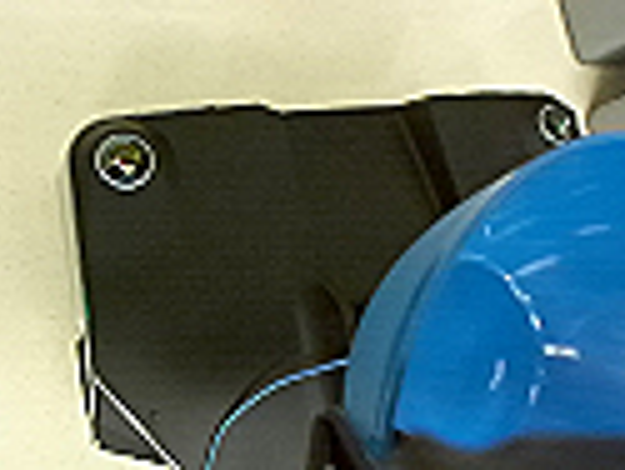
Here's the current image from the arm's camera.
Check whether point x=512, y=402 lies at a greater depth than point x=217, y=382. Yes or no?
no

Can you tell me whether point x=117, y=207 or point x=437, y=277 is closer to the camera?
point x=437, y=277

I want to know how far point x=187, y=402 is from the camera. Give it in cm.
38.5 centimetres

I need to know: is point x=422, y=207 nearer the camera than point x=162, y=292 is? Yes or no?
no

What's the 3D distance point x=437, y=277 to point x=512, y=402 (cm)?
10.0 centimetres

